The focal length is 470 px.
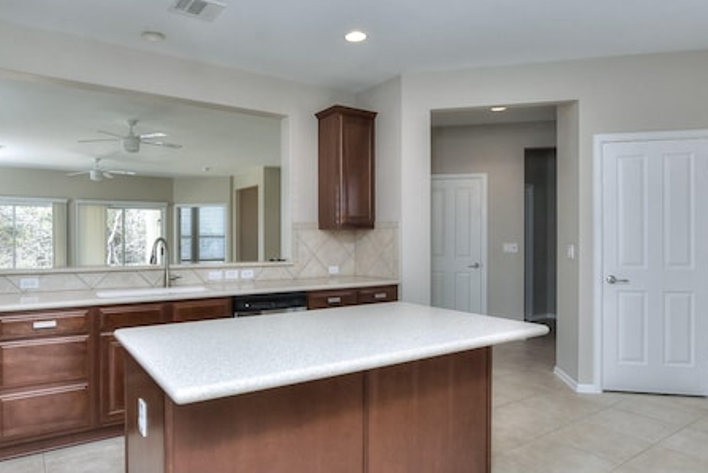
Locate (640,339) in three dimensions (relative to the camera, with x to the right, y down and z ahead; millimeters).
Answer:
(2266, 833, 3976)

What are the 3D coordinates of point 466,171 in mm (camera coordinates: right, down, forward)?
(1407, -819, 6220)

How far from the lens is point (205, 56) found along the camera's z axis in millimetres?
3633

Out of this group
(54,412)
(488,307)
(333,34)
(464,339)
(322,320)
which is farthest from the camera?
(488,307)

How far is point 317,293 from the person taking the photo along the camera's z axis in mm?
3616

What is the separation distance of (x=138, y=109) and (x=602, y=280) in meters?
4.75

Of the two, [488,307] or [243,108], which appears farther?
[488,307]

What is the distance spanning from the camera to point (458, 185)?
6.21 m

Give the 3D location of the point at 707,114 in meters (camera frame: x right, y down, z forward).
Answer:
(2.66, -0.92, 3.92)

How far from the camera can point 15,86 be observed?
406cm

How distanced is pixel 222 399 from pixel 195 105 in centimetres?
307

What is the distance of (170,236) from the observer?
900 centimetres

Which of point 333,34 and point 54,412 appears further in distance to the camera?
point 333,34

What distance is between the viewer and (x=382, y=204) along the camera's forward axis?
14.5 feet

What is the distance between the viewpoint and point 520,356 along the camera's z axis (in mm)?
5049

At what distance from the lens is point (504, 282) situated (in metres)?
6.46

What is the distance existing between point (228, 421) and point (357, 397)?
0.50m

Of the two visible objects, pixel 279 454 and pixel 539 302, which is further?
pixel 539 302

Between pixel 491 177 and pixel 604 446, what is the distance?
392 centimetres

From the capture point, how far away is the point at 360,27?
3.31 m

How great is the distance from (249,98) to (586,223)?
2.99m

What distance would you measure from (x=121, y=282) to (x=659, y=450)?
3.66 meters

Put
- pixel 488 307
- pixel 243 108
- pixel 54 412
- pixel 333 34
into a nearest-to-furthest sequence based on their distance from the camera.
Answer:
pixel 54 412 → pixel 333 34 → pixel 243 108 → pixel 488 307
